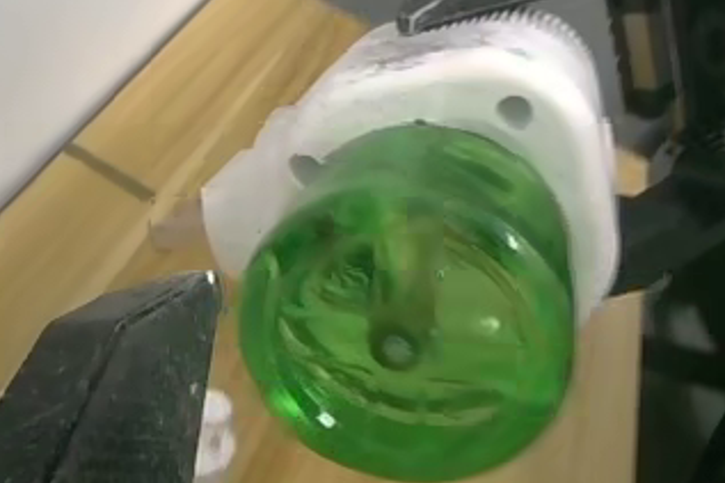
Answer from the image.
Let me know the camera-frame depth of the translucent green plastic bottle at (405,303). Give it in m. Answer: 0.117
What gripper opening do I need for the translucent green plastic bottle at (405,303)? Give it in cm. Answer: 4.4
